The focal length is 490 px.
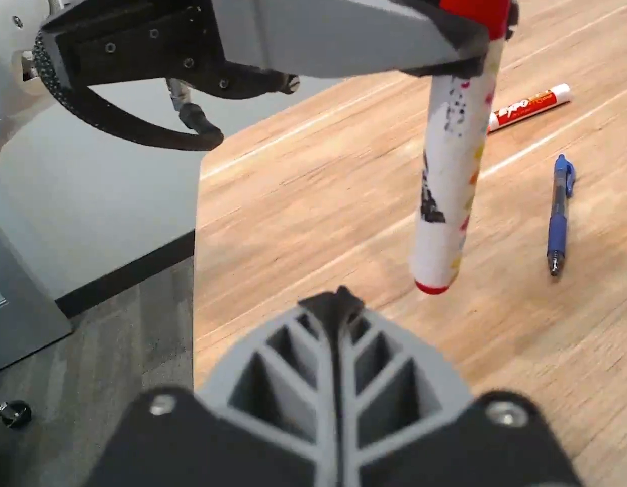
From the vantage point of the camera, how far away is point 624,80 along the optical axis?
0.450 meters

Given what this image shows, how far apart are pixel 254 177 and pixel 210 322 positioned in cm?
26.9

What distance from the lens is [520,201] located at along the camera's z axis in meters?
0.363

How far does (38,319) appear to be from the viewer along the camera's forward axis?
6.527ft

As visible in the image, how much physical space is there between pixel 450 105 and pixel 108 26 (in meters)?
0.106

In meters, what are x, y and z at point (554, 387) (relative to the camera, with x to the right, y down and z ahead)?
(0.116, 0.072, 0.234)

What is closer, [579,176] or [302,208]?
[579,176]

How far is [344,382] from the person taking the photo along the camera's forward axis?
9.0 cm

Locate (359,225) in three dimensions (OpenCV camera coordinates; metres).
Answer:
(0.040, -0.015, 0.427)

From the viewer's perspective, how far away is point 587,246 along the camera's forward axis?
0.297m

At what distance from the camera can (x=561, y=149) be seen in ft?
1.305

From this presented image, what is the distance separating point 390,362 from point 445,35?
73 millimetres

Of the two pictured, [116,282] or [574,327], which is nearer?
[574,327]

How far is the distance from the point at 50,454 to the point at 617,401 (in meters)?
1.696

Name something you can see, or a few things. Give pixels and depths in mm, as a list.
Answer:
- spare marker [528,108]: 455 mm
- blue pen [560,216]: 316 mm

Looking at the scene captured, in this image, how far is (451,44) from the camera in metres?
0.107

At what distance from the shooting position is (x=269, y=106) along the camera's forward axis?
2.059 meters

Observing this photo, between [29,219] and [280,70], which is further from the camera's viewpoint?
[29,219]
